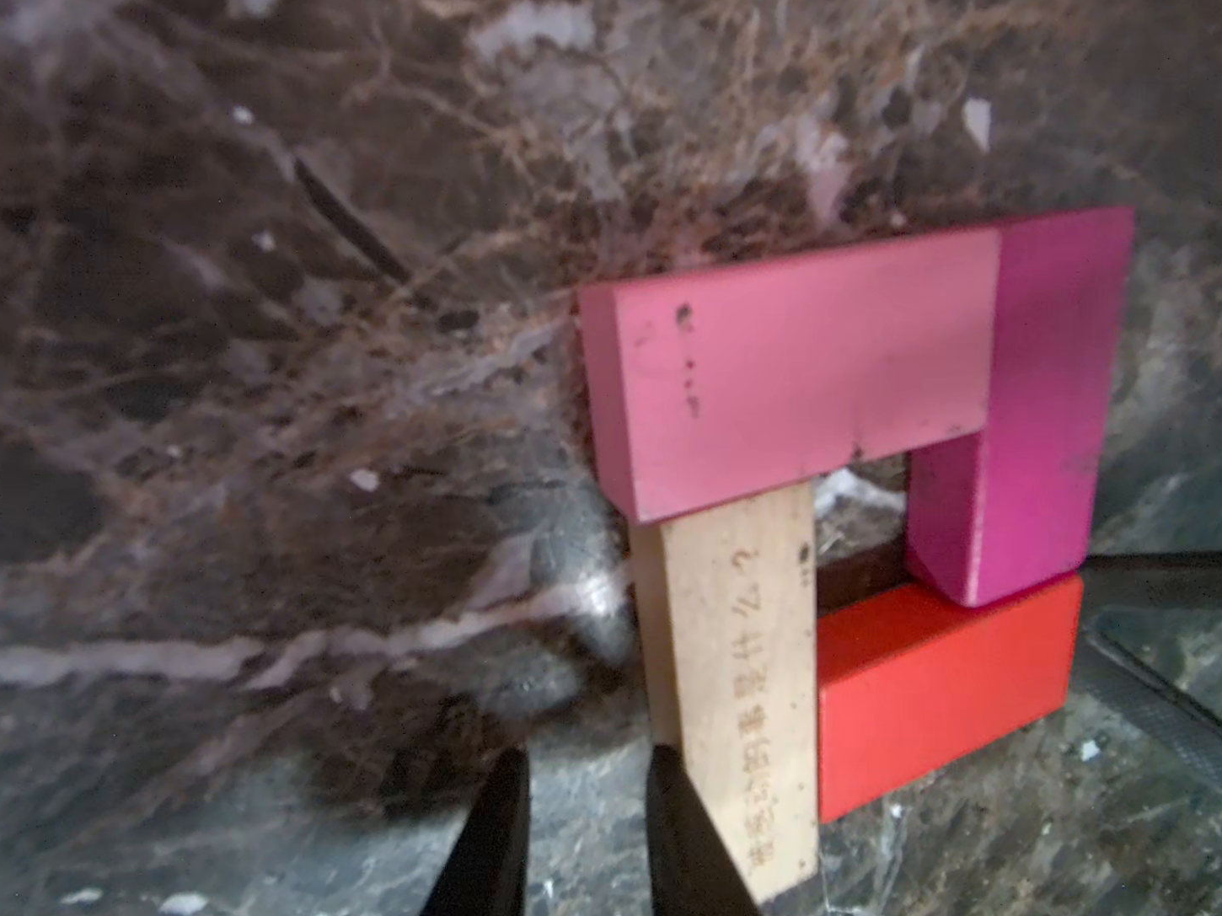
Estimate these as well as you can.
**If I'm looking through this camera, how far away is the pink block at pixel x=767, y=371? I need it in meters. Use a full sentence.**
From the lens, the pink block at pixel x=767, y=371 is about 0.075 meters away.

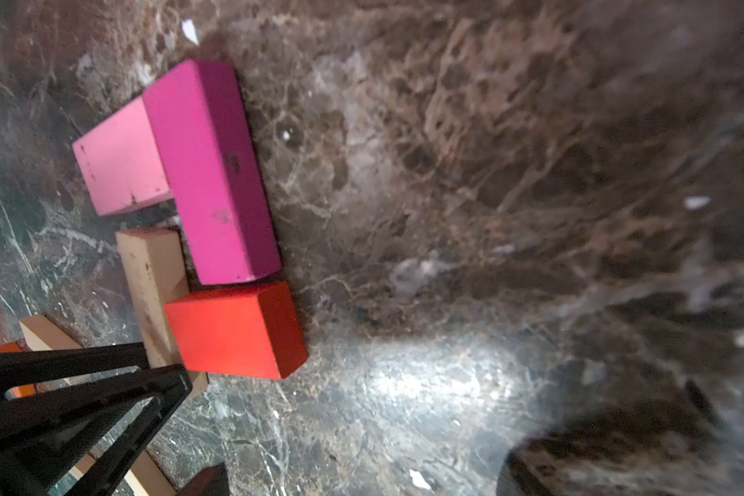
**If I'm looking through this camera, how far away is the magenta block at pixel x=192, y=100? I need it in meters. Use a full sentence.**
From the lens, the magenta block at pixel x=192, y=100 is about 0.096 meters away.

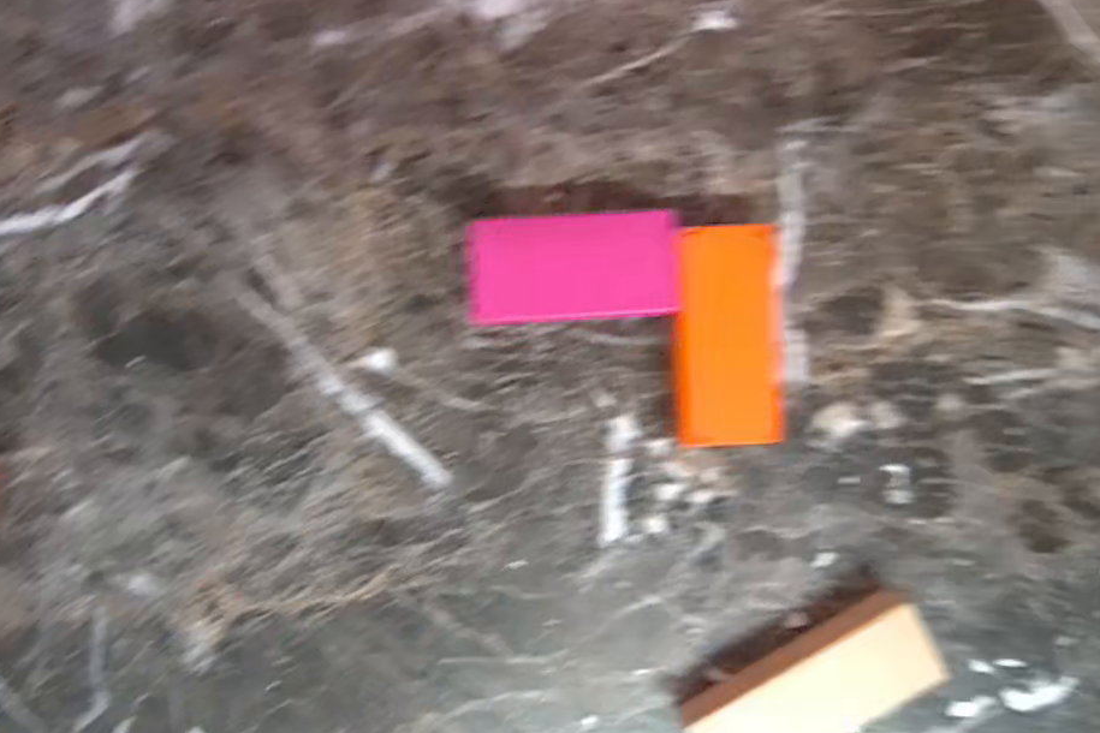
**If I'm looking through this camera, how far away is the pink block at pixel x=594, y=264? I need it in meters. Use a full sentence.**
From the lens, the pink block at pixel x=594, y=264 is about 0.235 meters away.

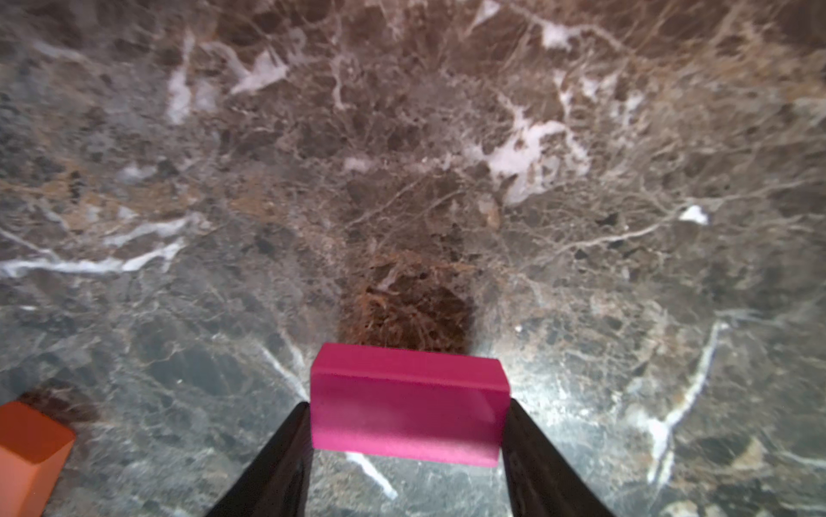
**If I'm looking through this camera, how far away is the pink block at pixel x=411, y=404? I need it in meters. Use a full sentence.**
From the lens, the pink block at pixel x=411, y=404 is about 0.087 meters away.

